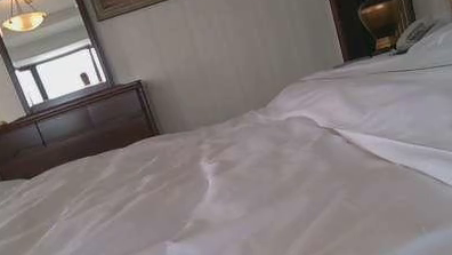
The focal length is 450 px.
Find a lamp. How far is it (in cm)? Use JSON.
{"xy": [25, 21], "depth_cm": 323.2}
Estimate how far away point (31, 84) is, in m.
3.325
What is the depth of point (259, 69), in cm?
352.2
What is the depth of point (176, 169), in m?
0.930
